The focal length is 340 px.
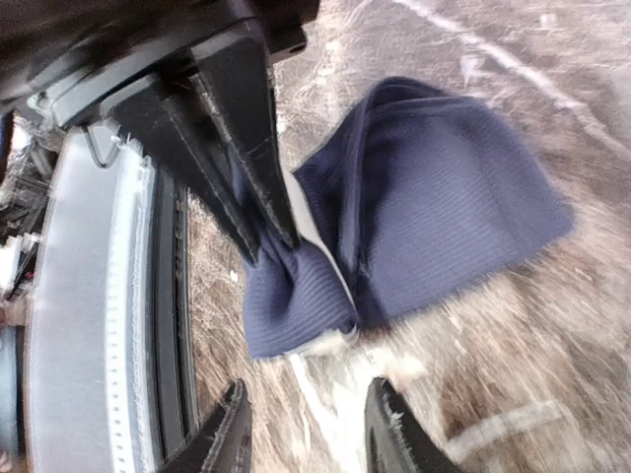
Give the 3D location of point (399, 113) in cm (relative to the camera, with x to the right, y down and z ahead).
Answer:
(4.3, -5.6, 14.4)

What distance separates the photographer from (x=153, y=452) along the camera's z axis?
0.19m

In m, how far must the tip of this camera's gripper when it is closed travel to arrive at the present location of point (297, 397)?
0.05

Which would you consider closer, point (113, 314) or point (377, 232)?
point (377, 232)

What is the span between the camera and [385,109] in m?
0.15

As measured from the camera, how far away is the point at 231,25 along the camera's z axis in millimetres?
77

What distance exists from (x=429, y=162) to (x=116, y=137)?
0.41 meters

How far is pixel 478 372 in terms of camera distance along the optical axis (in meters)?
0.10

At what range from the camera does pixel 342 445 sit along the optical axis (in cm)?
12.4

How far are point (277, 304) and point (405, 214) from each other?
0.202ft

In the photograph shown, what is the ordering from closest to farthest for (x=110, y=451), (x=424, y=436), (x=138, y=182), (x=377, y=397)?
1. (x=424, y=436)
2. (x=377, y=397)
3. (x=110, y=451)
4. (x=138, y=182)

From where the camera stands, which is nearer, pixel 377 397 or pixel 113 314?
pixel 377 397

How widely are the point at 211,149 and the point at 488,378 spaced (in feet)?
0.41

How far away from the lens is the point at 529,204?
0.10m

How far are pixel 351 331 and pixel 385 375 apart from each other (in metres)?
0.02

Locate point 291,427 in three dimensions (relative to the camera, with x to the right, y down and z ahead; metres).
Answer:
(-0.007, 0.089, 0.140)

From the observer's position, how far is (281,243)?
0.401 ft

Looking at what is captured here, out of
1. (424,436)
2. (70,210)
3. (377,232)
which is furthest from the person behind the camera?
(70,210)

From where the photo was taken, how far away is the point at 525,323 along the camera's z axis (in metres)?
0.10

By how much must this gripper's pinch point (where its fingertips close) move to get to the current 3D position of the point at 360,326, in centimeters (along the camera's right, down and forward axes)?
(2.1, -1.5, 3.9)

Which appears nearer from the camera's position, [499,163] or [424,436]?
[424,436]

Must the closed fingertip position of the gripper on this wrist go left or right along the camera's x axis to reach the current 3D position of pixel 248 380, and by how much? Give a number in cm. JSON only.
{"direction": "left", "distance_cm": 3.0}

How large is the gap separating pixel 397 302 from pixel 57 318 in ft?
1.49

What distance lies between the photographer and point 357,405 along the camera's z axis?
127 millimetres

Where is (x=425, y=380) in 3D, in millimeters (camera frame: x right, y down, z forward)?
(45, 55, 115)

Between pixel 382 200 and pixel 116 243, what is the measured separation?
264 millimetres

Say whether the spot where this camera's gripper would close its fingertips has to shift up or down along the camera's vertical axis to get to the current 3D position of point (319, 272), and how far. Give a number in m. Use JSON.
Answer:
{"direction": "up", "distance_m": 0.039}
